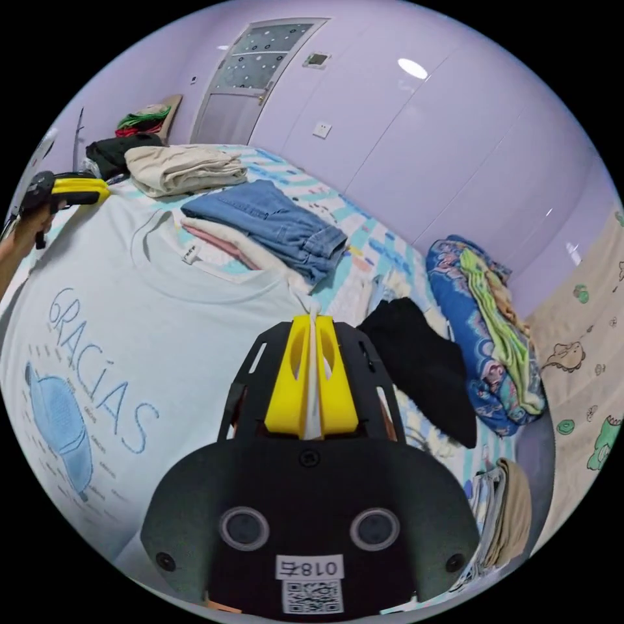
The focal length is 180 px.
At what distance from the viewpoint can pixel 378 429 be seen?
0.057 m

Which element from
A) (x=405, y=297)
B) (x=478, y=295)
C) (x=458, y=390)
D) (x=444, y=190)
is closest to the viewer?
(x=458, y=390)

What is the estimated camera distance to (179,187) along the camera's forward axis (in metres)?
0.321

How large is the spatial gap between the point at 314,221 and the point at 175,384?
0.433m

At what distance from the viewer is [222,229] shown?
292 millimetres

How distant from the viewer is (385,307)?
275 millimetres

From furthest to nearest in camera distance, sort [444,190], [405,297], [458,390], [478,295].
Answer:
[444,190], [478,295], [405,297], [458,390]

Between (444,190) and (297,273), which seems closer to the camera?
(297,273)

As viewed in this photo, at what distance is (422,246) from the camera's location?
103.8 centimetres

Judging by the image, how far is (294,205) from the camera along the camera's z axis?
18.20 inches

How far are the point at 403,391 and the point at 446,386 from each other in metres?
0.090

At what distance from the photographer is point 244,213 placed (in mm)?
313

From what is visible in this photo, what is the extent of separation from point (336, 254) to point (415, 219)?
2.958 ft

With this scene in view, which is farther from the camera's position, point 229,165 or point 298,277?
point 229,165

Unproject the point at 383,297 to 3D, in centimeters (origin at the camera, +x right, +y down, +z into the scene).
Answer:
(14.6, -4.5, 36.7)

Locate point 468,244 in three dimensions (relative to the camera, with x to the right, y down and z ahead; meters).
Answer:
(0.963, -0.462, 0.841)

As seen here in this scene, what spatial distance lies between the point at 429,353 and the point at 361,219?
837 millimetres

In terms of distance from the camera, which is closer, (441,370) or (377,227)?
(441,370)

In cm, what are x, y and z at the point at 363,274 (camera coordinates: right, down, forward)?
(14.2, -12.6, 50.4)

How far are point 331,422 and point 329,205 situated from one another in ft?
3.013

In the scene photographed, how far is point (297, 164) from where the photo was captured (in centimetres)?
99.2

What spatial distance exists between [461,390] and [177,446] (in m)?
0.426

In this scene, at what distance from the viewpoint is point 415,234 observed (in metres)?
1.014
